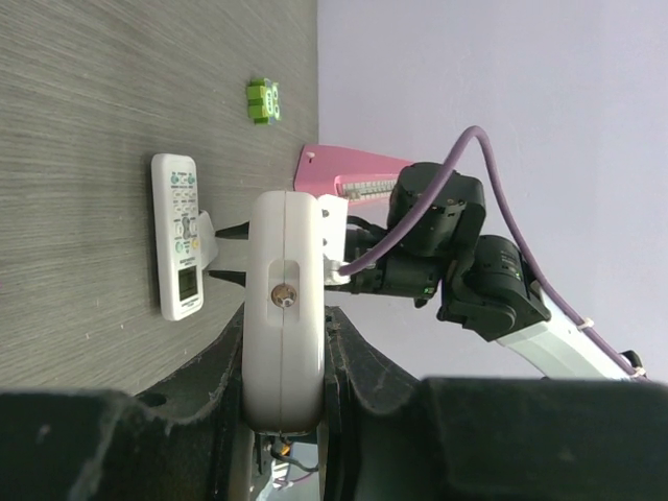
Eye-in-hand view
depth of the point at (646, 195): 81 centimeters
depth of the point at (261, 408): 9 centimeters
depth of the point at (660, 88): 79 centimeters
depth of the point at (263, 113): 54 centimeters
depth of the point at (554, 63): 82 centimeters
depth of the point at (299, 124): 74 centimeters
